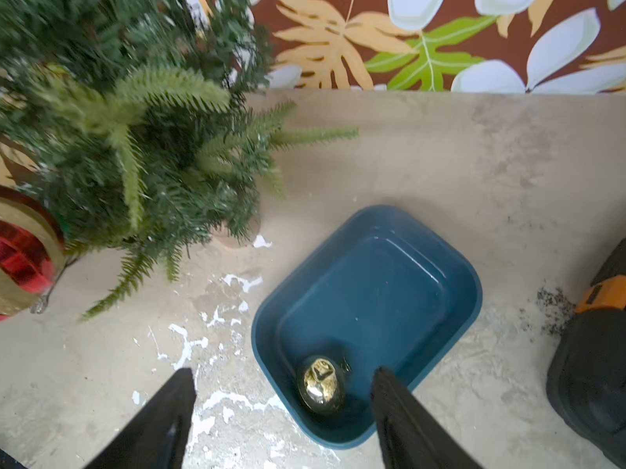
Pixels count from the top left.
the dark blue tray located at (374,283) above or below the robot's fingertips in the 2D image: Above.
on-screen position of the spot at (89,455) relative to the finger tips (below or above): Below.
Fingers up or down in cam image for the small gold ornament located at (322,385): Down.
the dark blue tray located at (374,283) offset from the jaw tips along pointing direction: 233mm.
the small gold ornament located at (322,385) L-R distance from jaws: Right by 43mm.
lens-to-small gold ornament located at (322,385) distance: 285mm.
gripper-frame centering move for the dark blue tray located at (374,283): Right by 126mm, down by 131mm.
